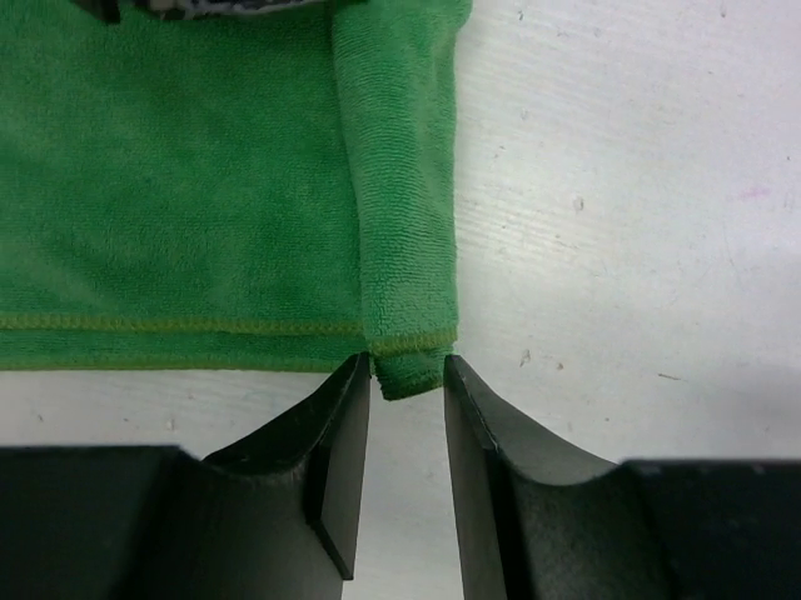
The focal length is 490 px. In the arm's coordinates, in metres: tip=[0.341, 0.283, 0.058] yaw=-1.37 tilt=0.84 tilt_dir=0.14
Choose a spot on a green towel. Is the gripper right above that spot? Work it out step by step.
Green towel: pixel (227, 188)
Spot straight below the gripper: (405, 364)
Offset right in the picture ~ -0.062 m
Offset up in the picture ~ 0.060 m
Picture right, in the arm's axes = (cos(yaw), sin(yaw)) = (cos(-1.37), sin(-1.37)) = (0.199, -0.980)
Picture up, in the arm's axes = (-sin(yaw), cos(yaw)) = (0.980, 0.199)
Move = offset right * picture right + offset up * picture up = -0.062 * (0.199, -0.980) + 0.060 * (0.980, 0.199) = (0.046, 0.073) m
Goal = tip + move = (0.341, 0.283) + (0.046, 0.073) = (0.387, 0.356) m
Distance to move = sqrt(0.046**2 + 0.073**2) = 0.086 m
Lined up (within 0.02 m)? 0.086 >= 0.02, so no
